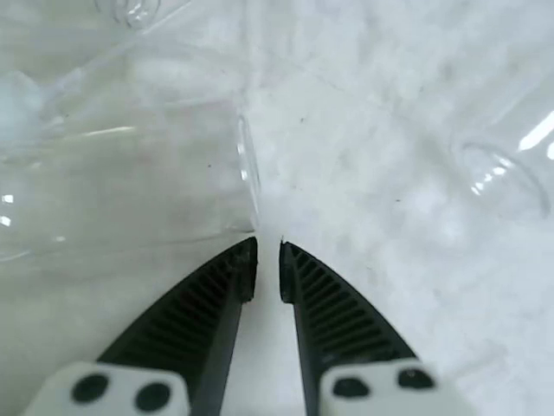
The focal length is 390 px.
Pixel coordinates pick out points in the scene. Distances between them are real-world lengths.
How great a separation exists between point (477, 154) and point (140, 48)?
0.409 ft

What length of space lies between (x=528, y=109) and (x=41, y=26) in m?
0.178

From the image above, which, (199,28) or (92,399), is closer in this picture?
(92,399)

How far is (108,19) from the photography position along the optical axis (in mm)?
143

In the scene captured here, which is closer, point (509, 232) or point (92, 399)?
point (92, 399)

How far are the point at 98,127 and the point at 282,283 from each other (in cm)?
8.4

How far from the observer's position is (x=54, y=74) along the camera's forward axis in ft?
0.463

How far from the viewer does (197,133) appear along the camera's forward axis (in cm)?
13.7

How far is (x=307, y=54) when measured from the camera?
0.459 ft

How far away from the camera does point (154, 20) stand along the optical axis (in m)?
0.142

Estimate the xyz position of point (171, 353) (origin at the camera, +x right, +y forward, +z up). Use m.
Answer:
(-0.025, 0.086, -0.032)

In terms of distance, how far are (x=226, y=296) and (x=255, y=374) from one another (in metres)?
0.041

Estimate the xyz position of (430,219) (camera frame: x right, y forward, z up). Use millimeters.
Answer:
(49, 134, -4)

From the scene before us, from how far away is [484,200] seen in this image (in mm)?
134

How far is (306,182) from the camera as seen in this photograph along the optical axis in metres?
0.136

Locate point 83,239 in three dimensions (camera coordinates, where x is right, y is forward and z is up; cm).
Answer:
(-7.0, 13.6, -1.1)

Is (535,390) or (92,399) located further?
(535,390)

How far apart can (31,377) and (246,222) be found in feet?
0.298

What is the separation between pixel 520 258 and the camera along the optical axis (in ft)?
0.432

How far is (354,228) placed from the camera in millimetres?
133

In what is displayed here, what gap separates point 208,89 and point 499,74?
10.3 cm
